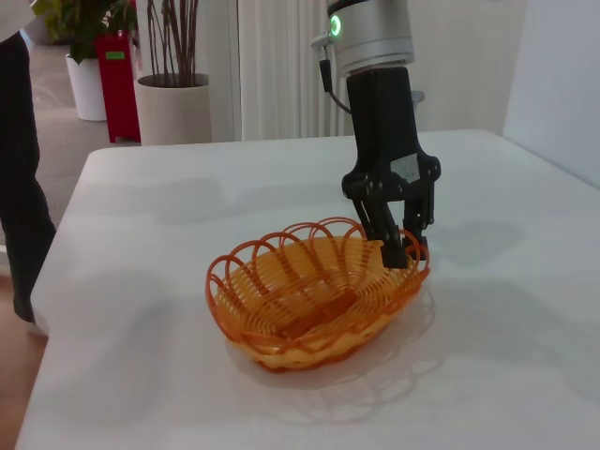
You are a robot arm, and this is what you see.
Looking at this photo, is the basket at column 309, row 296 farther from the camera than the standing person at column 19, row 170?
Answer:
No.
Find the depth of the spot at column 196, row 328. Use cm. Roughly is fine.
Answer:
Roughly 42 cm.
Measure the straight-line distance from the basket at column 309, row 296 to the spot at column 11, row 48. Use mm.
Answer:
Roughly 1042 mm.
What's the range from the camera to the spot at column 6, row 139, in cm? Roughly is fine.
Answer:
Roughly 127 cm.
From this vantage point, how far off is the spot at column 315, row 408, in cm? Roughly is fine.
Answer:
Roughly 35 cm.
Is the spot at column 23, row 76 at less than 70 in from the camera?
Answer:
Yes.
